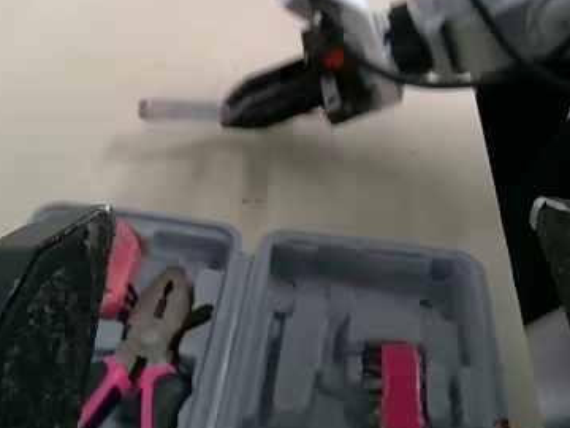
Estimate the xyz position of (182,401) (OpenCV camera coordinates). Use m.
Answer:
(-0.040, 0.074, 0.255)

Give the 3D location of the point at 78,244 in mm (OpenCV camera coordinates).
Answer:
(-29, 4, 88)

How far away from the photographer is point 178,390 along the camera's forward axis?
0.257m

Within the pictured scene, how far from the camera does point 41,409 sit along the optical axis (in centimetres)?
7.3

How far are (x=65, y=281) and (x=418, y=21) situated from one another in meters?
0.312

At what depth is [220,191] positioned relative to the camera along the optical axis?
0.379 metres

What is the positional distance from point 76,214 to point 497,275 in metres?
0.281

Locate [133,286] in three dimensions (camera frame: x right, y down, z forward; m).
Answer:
(-0.072, 0.034, 0.303)

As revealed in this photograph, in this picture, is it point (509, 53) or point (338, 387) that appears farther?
point (509, 53)

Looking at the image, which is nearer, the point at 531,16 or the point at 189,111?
the point at 531,16

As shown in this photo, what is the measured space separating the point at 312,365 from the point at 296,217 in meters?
0.103

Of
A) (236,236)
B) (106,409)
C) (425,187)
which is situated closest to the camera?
(106,409)

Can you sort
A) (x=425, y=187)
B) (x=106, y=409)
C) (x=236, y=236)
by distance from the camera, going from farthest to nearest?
(x=425, y=187) → (x=236, y=236) → (x=106, y=409)

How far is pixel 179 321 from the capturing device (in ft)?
0.924

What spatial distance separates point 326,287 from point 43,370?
0.811ft

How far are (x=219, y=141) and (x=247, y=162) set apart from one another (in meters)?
0.028

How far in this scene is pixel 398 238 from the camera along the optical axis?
0.354m

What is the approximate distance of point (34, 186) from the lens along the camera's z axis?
376 millimetres

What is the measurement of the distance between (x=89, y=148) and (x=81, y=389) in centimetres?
33.7

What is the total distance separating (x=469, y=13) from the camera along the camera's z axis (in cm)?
33.2

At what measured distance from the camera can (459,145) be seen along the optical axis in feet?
1.364

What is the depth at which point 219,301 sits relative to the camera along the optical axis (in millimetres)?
292
